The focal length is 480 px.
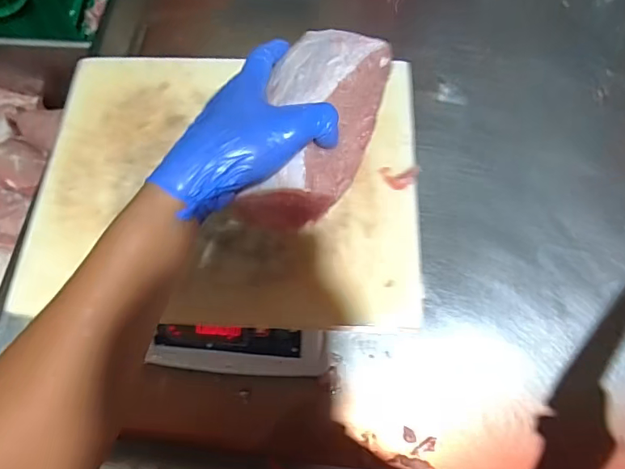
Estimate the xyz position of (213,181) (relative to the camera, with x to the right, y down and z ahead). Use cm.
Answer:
(-6.0, -3.2, 28.7)

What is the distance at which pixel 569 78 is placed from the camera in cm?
75.3

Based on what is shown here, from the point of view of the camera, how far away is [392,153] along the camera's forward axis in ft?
1.607

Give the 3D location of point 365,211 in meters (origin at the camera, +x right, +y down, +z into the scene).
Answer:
(0.051, -0.022, 0.465)

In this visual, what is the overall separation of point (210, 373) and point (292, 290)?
0.673ft

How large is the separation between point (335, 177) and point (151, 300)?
14.6 cm

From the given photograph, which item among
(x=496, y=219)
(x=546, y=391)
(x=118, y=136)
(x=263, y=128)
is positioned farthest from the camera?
(x=496, y=219)

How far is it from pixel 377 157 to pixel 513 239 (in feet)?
0.910

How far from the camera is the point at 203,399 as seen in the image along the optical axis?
1.886ft

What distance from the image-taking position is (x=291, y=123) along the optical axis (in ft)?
0.990

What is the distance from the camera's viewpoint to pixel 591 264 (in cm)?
63.1

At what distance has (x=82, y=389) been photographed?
0.857 feet

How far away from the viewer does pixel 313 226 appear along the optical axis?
0.461m

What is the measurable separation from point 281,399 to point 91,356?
343 millimetres

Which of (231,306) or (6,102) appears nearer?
(231,306)

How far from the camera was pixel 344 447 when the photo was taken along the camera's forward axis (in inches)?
22.00

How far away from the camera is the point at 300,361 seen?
525 mm

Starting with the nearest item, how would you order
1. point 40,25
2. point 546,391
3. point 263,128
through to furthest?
point 263,128, point 546,391, point 40,25

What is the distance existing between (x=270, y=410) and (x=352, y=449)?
4.17 inches

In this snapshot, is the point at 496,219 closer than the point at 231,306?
No

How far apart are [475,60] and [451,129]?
0.134m

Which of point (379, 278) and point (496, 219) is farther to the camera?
point (496, 219)

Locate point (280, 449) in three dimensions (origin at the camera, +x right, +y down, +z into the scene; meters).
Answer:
(-0.037, 0.253, 0.560)
